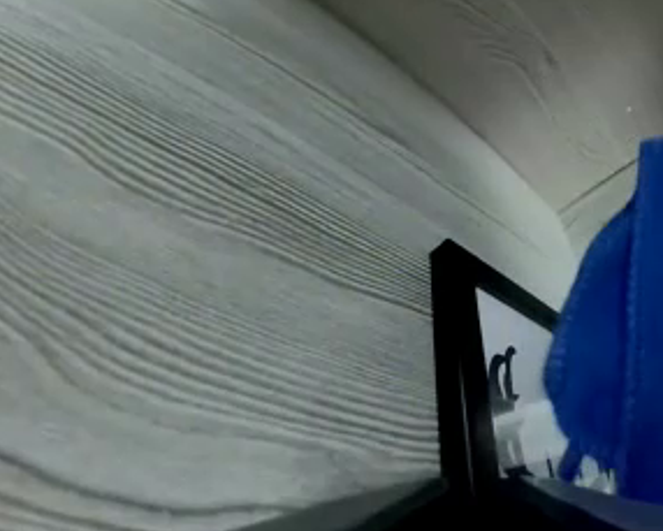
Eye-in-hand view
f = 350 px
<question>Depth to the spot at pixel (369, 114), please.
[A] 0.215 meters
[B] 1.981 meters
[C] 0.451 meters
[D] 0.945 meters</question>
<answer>[A] 0.215 meters</answer>
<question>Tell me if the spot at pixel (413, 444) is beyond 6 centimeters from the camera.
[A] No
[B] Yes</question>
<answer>[B] Yes</answer>
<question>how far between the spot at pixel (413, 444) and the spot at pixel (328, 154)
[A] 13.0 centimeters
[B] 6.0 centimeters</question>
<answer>[A] 13.0 centimeters</answer>
